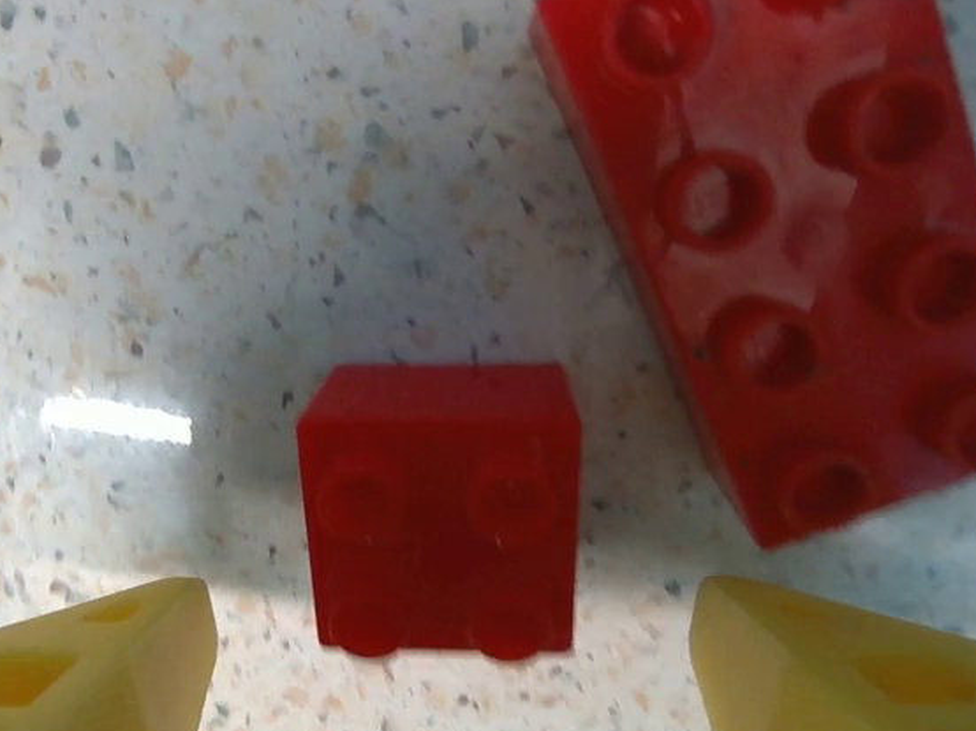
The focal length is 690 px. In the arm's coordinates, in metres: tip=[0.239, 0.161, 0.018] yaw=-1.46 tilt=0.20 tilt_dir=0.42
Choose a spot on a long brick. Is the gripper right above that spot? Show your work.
Long brick: pixel (776, 226)
Spot straight below the gripper: (451, 611)
Error right in the picture ≈ 0.032 m
Error up in the picture ≈ 0.053 m
Picture right, in the arm's axes = (cos(yaw), sin(yaw)) = (cos(-1.46), sin(-1.46)) = (0.111, -0.994)
Picture up, in the arm's axes = (-sin(yaw), cos(yaw)) = (0.994, 0.111)
Move = error right × picture right + error up × picture up = 0.032 × (0.111, -0.994) + 0.053 × (0.994, 0.111) = (0.056, -0.026) m
Goal = tip + move = (0.239, 0.161) + (0.056, -0.026) = (0.295, 0.135) m
Length of the move = √(0.056² + (-0.026)²) = 0.062 m
Lined up (within 0.02 m)? 0.062 ≥ 0.02, so no
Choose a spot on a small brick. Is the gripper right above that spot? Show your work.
Small brick: pixel (444, 506)
Spot straight below the gripper: (451, 611)
Error right in the picture ≈ 0.000 m
Error up in the picture ≈ 0.022 m
Picture right, in the arm's axes = (cos(yaw), sin(yaw)) = (cos(-1.46), sin(-1.46)) = (0.111, -0.994)
Picture up, in the arm's axes = (-sin(yaw), cos(yaw)) = (0.994, 0.111)
Move = error right × picture right + error up × picture up = 0.000 × (0.111, -0.994) + 0.022 × (0.994, 0.111) = (0.022, 0.002) m
Goal = tip + move = (0.239, 0.161) + (0.022, 0.002) = (0.261, 0.163) m
Length of the move = √(0.022² + 0.002²) = 0.022 m
Lined up (within 0.02 m)? 0.022 ≥ 0.02, so no
